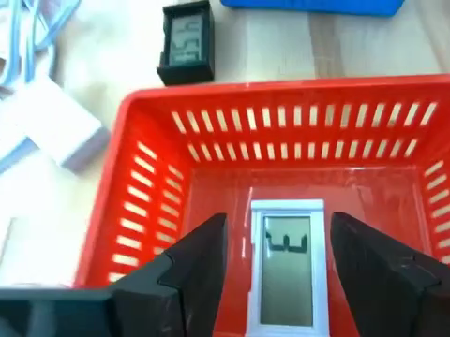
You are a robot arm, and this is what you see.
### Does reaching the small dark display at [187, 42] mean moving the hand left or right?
left

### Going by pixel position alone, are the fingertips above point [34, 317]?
yes

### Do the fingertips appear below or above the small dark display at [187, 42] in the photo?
below

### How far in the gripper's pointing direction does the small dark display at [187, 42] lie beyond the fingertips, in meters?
0.123

